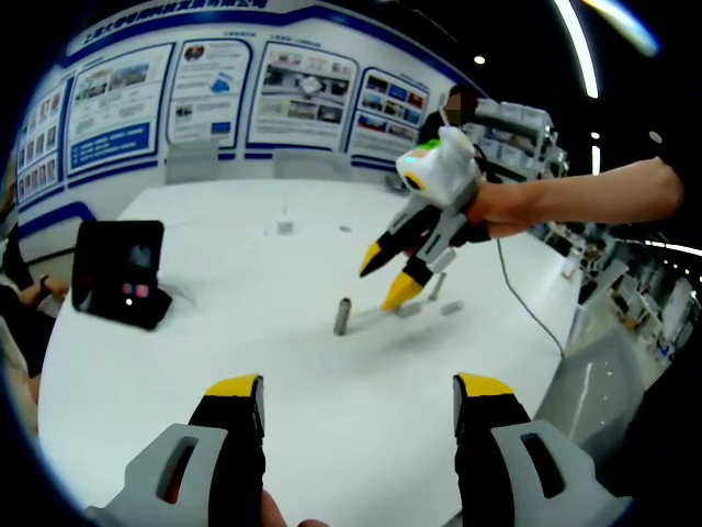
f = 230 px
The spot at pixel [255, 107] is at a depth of 150.3 cm.
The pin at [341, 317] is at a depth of 29.0 cm.
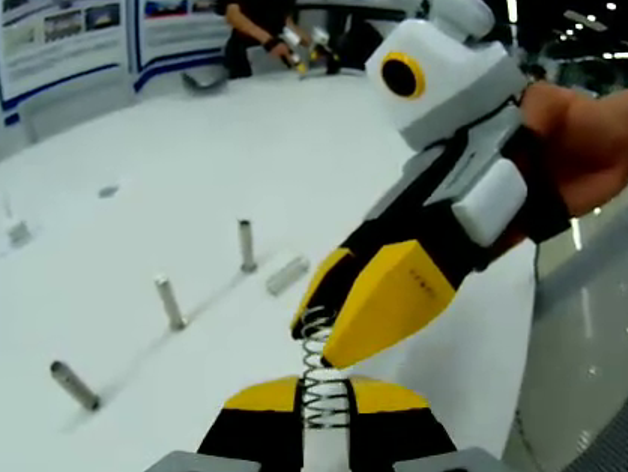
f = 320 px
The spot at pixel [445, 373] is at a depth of 23.3 cm.
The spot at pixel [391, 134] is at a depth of 70.1 cm.
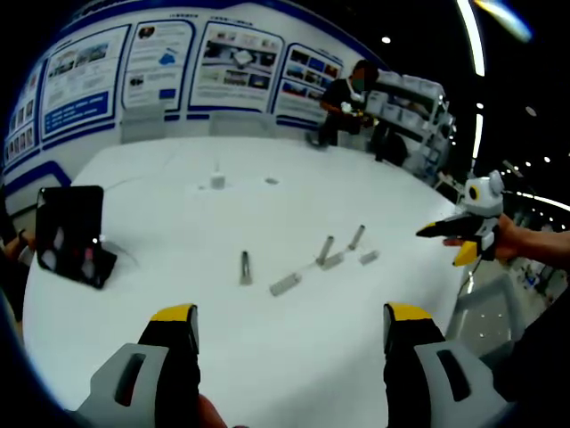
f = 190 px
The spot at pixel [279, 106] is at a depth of 206.5 cm.
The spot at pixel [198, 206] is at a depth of 37.7 cm.
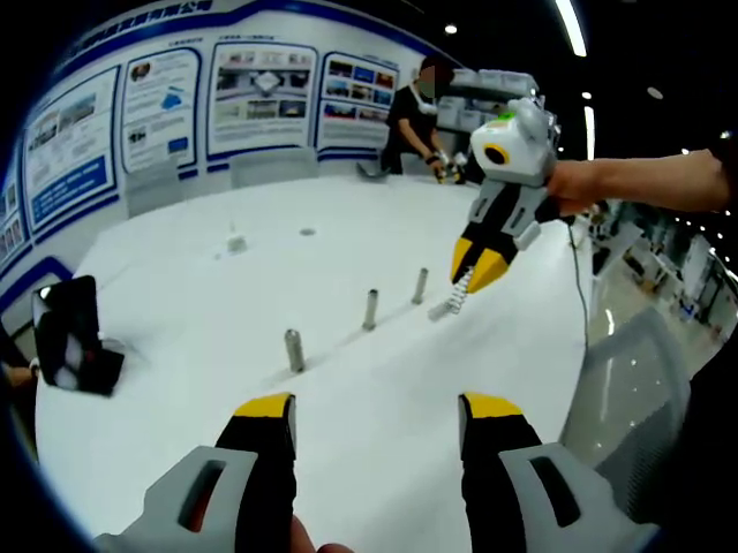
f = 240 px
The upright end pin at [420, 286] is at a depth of 35.3 cm.
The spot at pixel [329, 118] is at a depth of 192.8 cm.
